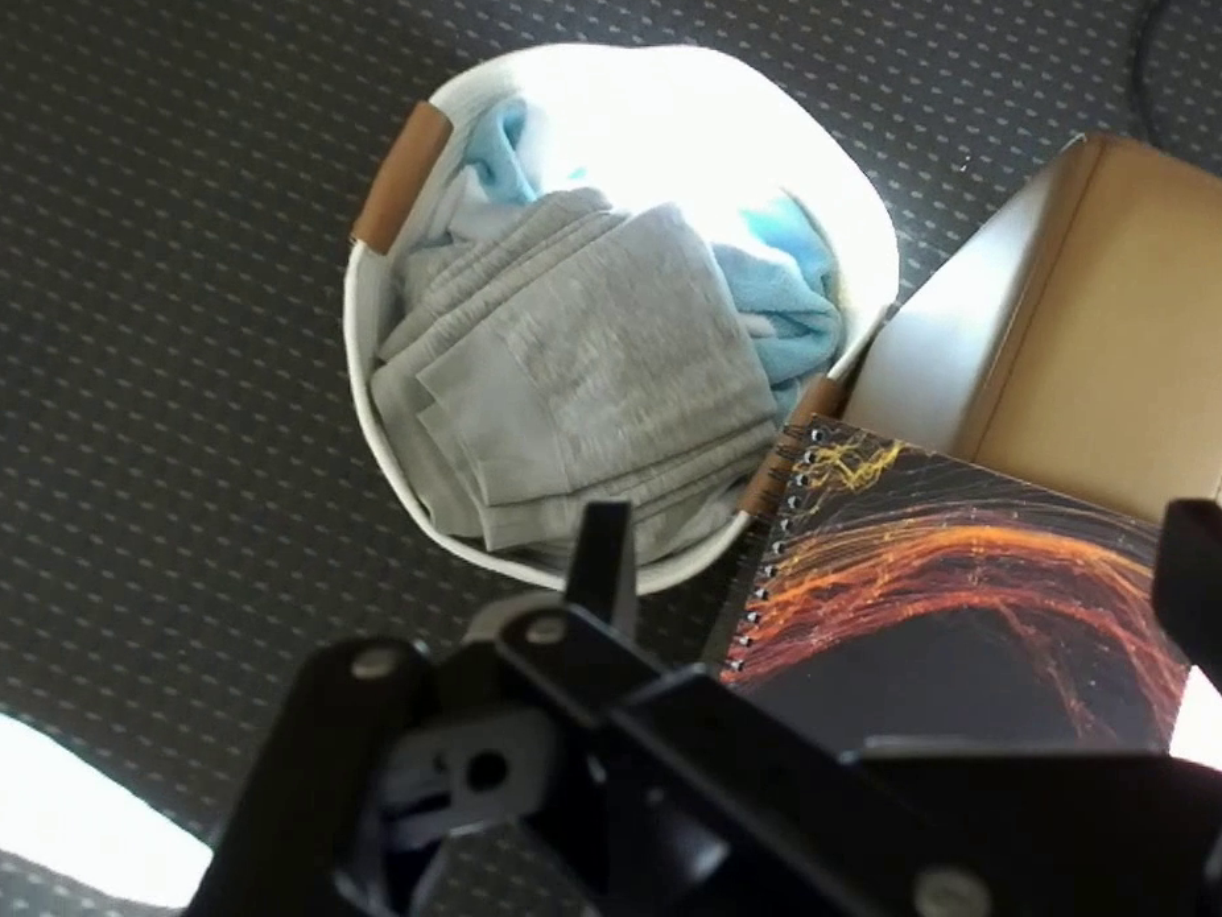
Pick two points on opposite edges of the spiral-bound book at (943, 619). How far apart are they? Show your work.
Physical span ~ 15.0 cm
Opposite edges: (758, 561), (1182, 696)
Apparent span = sqrt((1182 - 758)**2 + (696 - 561)**2) = 445 px
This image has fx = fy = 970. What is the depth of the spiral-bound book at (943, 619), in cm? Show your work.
Depth = focal length * physical span / apparent span = 970 * 15.0 / 445 = 32.7 cm
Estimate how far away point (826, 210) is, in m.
0.80
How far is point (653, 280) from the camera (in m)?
0.72
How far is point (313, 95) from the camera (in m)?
1.04
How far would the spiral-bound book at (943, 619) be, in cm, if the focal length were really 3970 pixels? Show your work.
Depth = focal length * physical span / apparent span = 3970 * 15.0 / 445 = 133.8 cm
